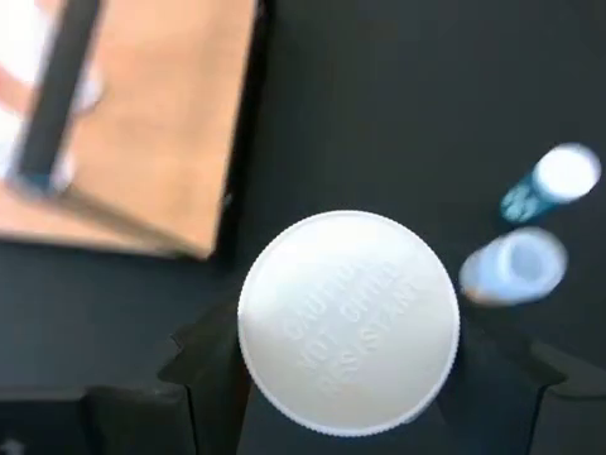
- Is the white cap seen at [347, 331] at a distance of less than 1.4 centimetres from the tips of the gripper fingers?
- No
